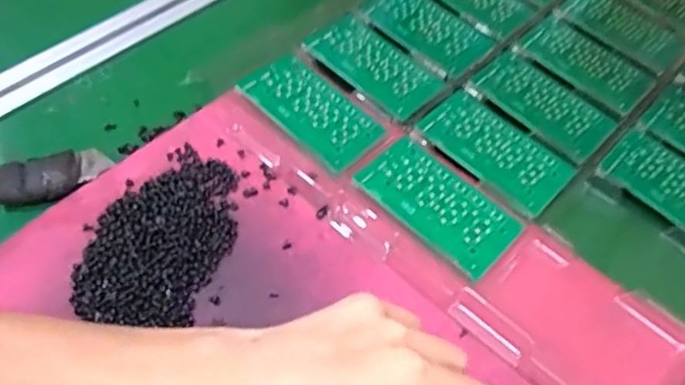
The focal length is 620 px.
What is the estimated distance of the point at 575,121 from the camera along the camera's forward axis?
1.575 feet

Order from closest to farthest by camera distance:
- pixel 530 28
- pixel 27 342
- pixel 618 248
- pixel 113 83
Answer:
1. pixel 27 342
2. pixel 618 248
3. pixel 113 83
4. pixel 530 28

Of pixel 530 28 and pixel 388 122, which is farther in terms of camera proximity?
pixel 530 28

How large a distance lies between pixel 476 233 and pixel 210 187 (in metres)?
0.179

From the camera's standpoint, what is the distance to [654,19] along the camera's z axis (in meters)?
0.568

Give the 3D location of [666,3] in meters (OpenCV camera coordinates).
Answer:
(0.302, -0.177, 0.582)

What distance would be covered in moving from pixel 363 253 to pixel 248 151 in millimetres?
113

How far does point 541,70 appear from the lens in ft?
1.670

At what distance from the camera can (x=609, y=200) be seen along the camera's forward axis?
0.443 metres

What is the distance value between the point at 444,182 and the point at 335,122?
90 mm

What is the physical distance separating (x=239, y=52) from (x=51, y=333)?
269mm

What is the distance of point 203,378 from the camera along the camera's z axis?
27.3 cm

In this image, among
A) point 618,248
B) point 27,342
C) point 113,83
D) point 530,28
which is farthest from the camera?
point 530,28

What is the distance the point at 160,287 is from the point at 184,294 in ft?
0.048

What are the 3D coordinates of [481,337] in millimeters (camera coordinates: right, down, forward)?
(83, 87, 373)

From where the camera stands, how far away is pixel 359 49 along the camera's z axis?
495mm

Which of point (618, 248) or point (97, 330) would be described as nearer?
point (97, 330)

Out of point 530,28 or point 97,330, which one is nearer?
point 97,330

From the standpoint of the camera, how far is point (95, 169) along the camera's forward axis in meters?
0.423

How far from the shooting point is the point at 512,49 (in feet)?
1.699

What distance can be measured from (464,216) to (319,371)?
0.180 meters

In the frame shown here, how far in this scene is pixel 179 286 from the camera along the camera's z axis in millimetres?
373

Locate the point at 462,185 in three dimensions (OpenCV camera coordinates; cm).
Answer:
(8.3, -0.5, 43.0)
